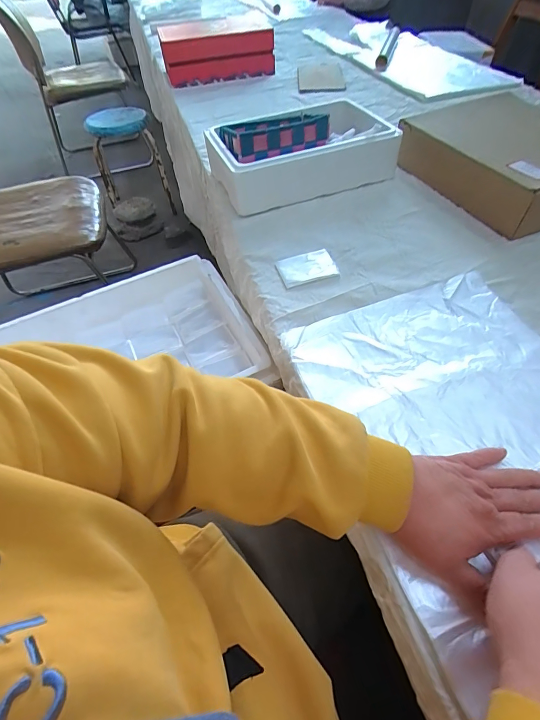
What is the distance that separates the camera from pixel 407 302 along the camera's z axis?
0.50m

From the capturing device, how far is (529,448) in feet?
1.24

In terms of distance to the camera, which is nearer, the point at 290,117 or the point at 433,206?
the point at 433,206

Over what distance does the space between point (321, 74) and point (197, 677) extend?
1393 millimetres

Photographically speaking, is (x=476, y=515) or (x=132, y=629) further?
(x=476, y=515)

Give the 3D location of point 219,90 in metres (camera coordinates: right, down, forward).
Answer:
(-0.148, -0.797, 1.095)

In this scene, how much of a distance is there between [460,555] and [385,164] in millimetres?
648

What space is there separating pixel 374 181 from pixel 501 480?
571 millimetres

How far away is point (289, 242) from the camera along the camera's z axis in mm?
609

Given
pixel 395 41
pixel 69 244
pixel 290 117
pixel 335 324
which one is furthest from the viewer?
pixel 395 41

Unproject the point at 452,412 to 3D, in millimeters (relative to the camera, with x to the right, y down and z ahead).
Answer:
(200, 58, 407)

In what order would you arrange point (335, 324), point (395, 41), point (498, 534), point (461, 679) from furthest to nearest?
point (395, 41)
point (335, 324)
point (498, 534)
point (461, 679)

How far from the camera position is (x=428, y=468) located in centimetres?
33.1

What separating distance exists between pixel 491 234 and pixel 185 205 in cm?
126.1

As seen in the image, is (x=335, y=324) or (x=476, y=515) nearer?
(x=476, y=515)

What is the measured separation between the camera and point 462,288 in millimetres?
508

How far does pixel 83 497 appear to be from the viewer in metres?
0.19

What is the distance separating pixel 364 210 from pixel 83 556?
0.65 m

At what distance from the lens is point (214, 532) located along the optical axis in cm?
36.2

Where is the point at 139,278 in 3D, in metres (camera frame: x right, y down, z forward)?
(-0.242, -0.152, 0.687)

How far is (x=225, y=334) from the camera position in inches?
25.67

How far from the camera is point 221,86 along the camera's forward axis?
3.659 feet

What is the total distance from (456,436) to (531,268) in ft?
1.07
